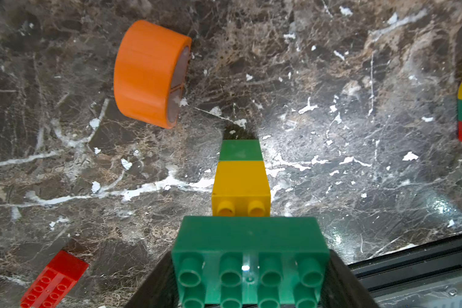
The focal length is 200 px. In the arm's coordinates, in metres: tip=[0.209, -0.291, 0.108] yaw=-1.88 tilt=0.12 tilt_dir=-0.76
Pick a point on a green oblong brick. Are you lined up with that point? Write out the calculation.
Green oblong brick: pixel (237, 149)
Where the gripper would land: (248, 262)
Gap right in the image ~ -0.004 m
Gap up in the image ~ 0.024 m
Image right, in the arm's axes = (cos(yaw), sin(yaw)) = (cos(-1.88), sin(-1.88)) = (-0.304, -0.953)
Image up, in the arm's axes = (-sin(yaw), cos(yaw)) = (0.953, -0.304)
Move = gap right * image right + gap up * image up = -0.004 * (-0.304, -0.953) + 0.024 * (0.953, -0.304) = (0.024, -0.003) m
New position = tip + move = (0.209, -0.291) + (0.024, -0.003) = (0.233, -0.294) m
Length of the move = sqrt(0.024**2 + (-0.003)**2) = 0.024 m
Lined up (within 0.02 m)? 0.024 >= 0.02, so no
